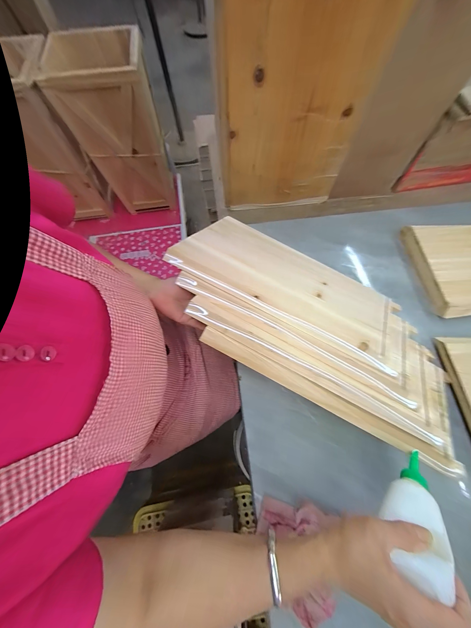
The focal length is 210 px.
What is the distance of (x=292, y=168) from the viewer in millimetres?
520

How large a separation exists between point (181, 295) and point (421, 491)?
0.463 m

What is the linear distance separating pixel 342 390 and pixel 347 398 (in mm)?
15

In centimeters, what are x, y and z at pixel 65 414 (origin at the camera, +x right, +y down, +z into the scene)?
(-15.0, 8.9, 18.3)

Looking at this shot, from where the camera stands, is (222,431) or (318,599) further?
(222,431)

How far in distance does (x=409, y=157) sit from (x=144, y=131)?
0.757 meters

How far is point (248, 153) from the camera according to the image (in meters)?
0.475

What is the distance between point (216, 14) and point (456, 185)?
2.497 ft

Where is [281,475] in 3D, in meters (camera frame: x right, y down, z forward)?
(0.083, 0.292, 0.377)

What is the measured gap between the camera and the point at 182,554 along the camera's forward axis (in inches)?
9.89

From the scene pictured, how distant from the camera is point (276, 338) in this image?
0.362m

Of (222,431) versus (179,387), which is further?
(222,431)

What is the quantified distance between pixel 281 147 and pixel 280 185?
0.299ft

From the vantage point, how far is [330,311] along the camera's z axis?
1.244ft

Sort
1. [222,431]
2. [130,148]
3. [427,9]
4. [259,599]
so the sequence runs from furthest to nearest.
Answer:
[222,431] > [130,148] > [427,9] > [259,599]

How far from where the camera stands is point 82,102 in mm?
565

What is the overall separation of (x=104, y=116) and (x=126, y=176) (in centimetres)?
18.2

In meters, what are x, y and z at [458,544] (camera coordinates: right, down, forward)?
(0.370, 0.382, 0.345)

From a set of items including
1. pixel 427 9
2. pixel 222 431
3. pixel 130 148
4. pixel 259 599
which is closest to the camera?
pixel 259 599

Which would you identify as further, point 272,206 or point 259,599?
point 272,206

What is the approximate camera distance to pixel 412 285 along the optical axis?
498 millimetres

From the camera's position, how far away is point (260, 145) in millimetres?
463

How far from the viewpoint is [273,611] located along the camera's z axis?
31.5cm
